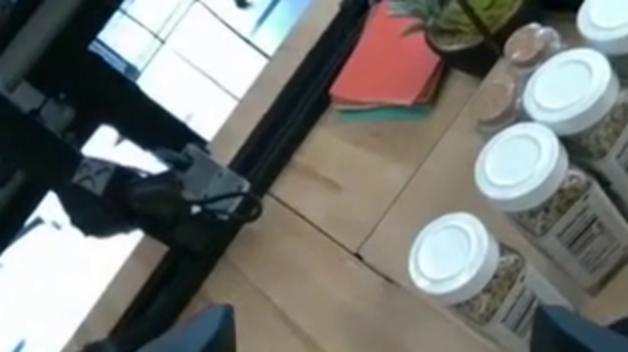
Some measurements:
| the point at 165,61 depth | 3236 millimeters. |
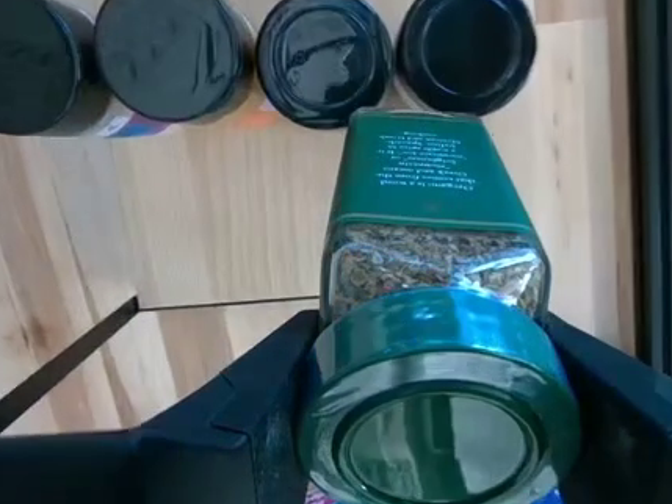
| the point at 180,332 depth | 347 millimeters. |
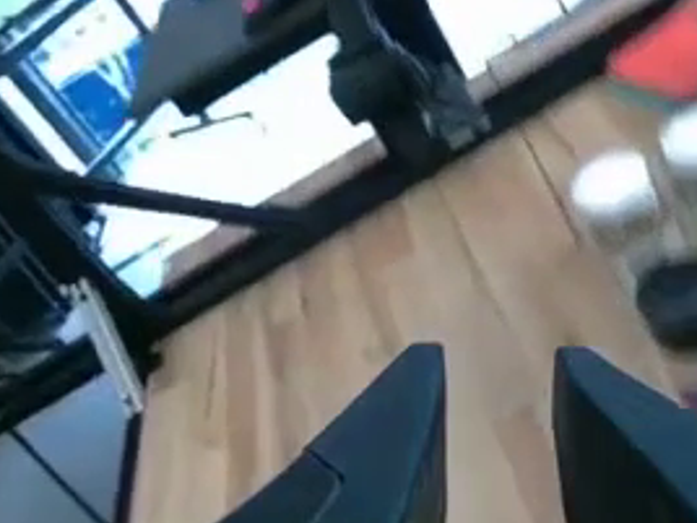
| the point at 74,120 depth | 3255 millimeters. |
